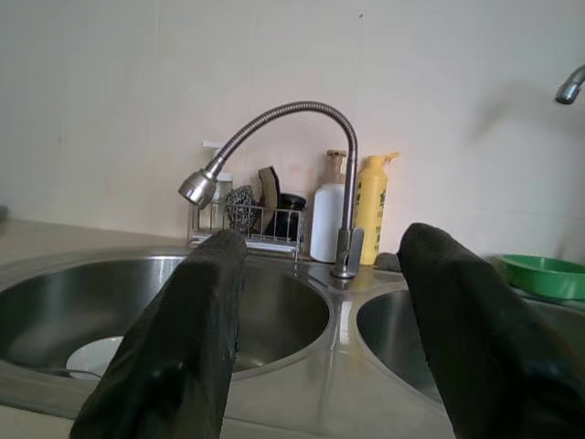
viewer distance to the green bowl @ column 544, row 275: 52.4 centimetres
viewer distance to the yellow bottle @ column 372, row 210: 61.5 centimetres
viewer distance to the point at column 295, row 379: 27.7 centimetres
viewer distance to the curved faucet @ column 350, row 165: 54.6 centimetres
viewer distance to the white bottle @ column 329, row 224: 61.6 centimetres
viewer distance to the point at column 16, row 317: 42.3 centimetres
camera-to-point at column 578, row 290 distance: 51.9 centimetres
